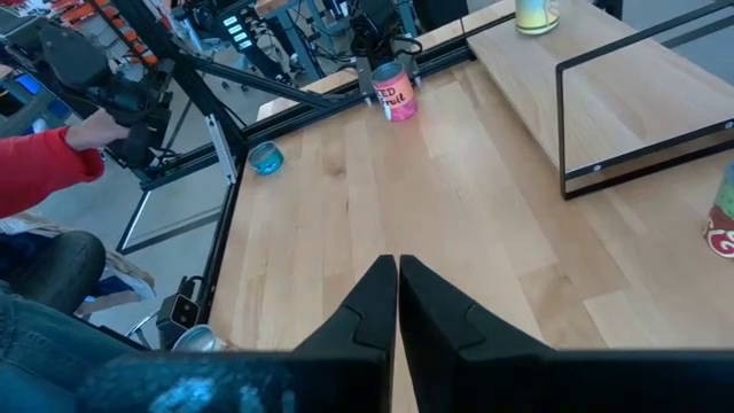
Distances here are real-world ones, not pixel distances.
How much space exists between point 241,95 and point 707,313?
2629 mm

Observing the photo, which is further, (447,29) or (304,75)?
(304,75)

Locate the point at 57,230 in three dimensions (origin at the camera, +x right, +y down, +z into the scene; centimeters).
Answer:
(-103.3, 9.1, 123.3)

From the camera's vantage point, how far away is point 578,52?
54.4 centimetres

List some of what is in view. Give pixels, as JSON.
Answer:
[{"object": "red sleeve", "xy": [47, 161]}]

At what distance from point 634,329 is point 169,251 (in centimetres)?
236.6

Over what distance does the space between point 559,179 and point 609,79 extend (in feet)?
0.504

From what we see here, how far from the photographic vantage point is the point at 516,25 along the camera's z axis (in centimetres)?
66.0

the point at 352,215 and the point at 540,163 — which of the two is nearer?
the point at 540,163

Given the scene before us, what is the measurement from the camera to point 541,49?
586 millimetres

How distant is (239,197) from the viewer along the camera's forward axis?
72.8 centimetres

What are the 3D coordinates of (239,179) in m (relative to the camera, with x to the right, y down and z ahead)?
(-0.265, -0.049, 0.775)

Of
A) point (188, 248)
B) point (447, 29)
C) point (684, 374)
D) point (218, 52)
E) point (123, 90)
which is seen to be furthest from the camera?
point (218, 52)

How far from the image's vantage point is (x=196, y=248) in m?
2.129

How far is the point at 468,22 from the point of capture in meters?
0.831

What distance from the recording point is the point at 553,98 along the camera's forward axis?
0.502 metres

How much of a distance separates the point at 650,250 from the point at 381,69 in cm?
49.0

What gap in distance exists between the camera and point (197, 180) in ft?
8.834
